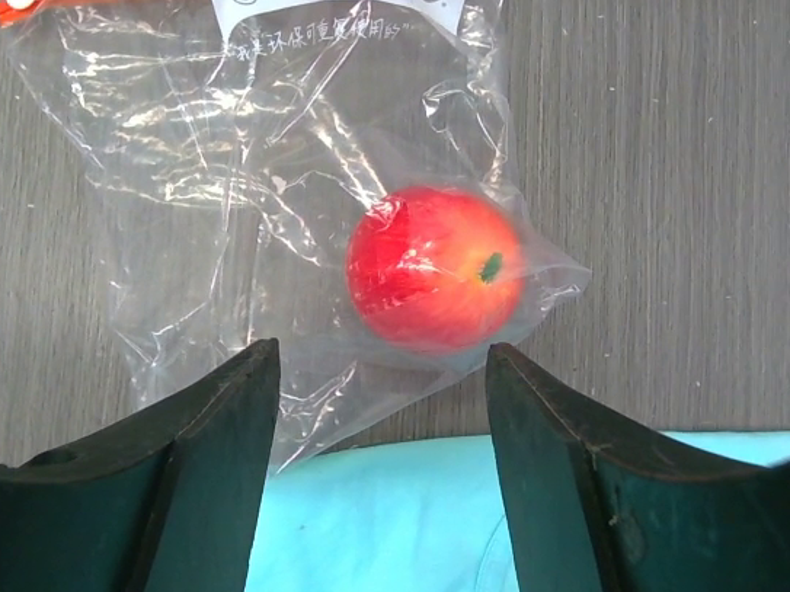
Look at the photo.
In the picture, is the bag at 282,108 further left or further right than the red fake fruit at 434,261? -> Left
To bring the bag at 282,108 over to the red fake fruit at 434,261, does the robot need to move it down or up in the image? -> Down
